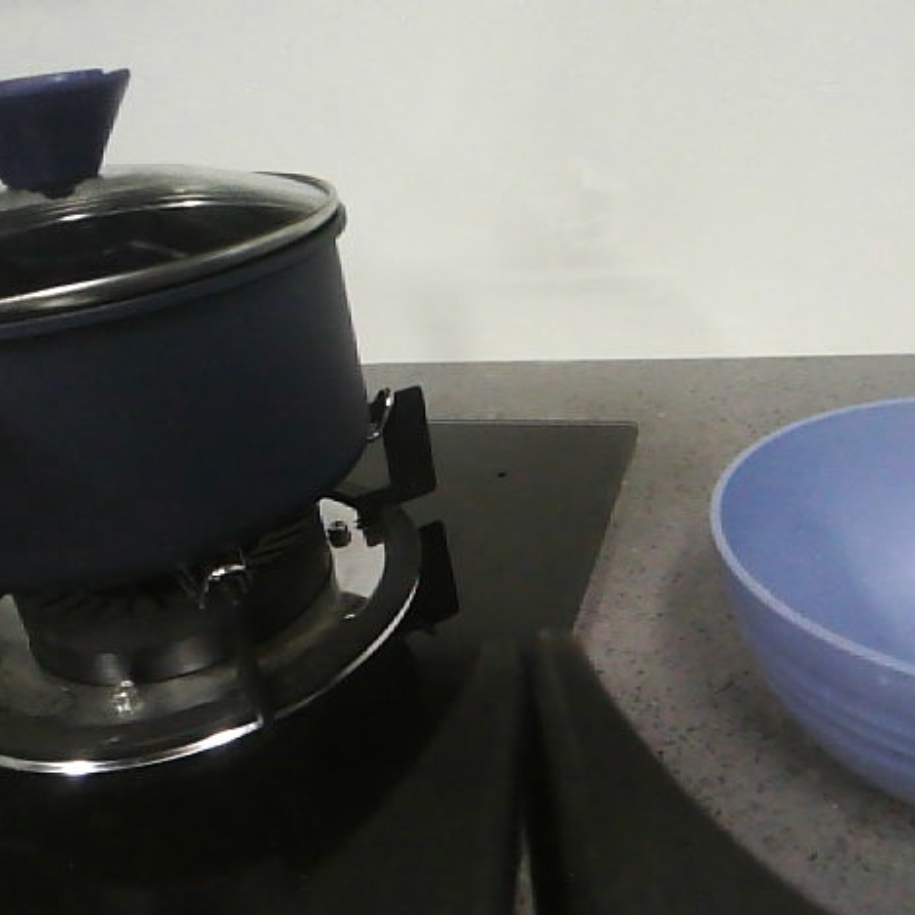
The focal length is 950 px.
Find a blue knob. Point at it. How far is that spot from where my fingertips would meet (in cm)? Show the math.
Where the fingertips would meet: pixel (540, 707), depth ~ 11.7 cm
Blue knob: pixel (39, 127), depth ~ 28.1 cm
Forward = object depth - fingertip depth = 28.1 - 11.7 = 16.4 cm
Right of the fingertips ~ -14.5 cm
Down from the fingertips ~ -12.5 cm
Total distance = sqrt(forward**2 + right**2 + down**2) = sqrt(16.4**2 + (-14.5)**2 + (-12.5)**2) = 25.2 cm
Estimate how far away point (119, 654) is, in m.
0.320
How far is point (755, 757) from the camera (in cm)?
28.1
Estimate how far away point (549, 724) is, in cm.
9.1
